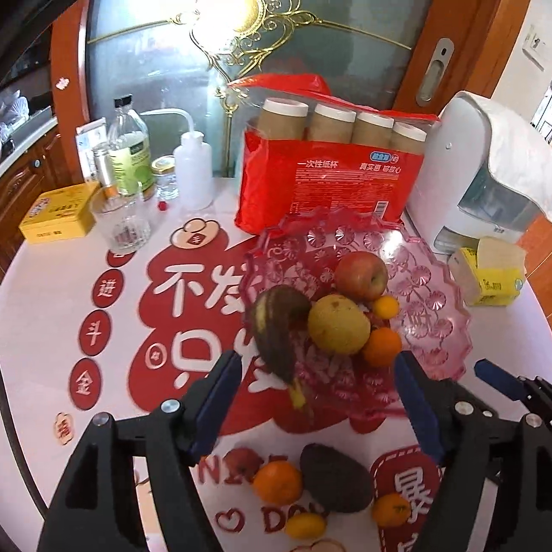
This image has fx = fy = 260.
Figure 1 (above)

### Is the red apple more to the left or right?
right

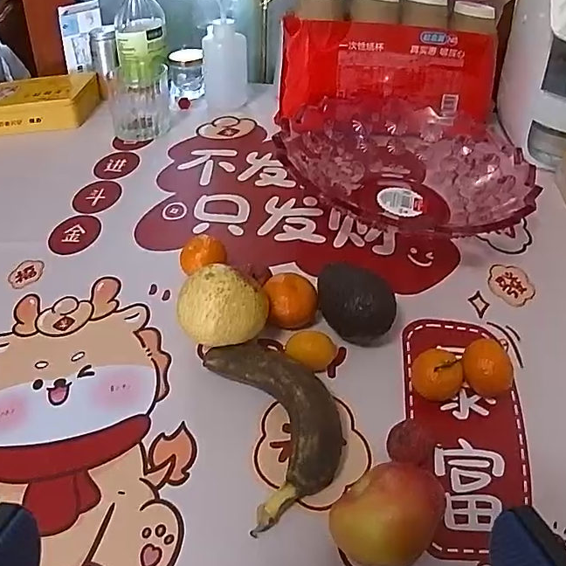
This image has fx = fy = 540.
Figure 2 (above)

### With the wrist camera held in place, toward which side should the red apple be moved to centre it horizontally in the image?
left

